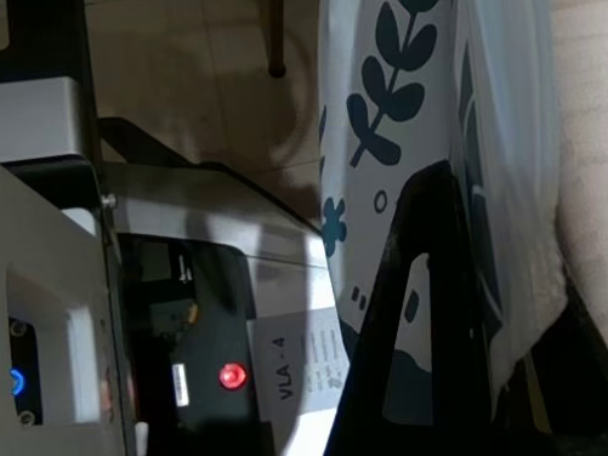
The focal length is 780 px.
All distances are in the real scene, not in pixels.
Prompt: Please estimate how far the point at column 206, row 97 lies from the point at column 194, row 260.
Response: Approximately 40.4 cm.

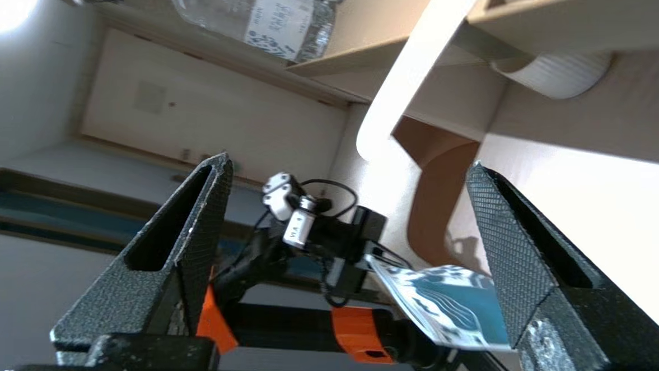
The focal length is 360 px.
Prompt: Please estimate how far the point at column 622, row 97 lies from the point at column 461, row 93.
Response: Approximately 19.6 cm.

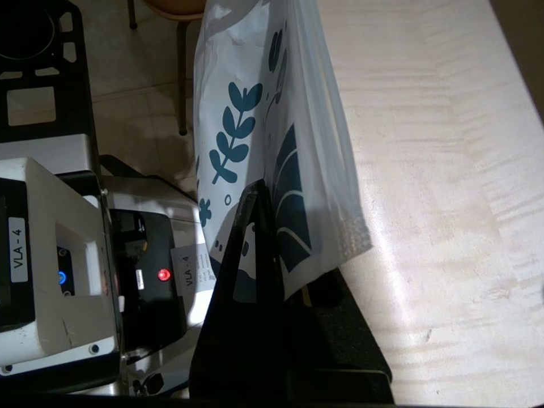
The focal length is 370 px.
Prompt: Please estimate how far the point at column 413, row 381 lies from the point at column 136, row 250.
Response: Approximately 63.2 cm.

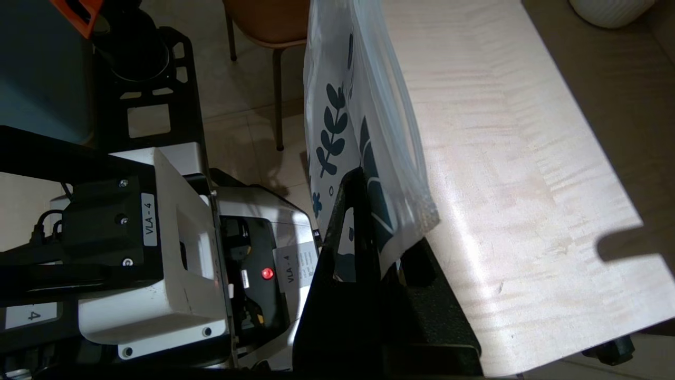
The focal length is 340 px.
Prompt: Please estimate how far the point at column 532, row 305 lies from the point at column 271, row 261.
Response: Approximately 59.0 cm.

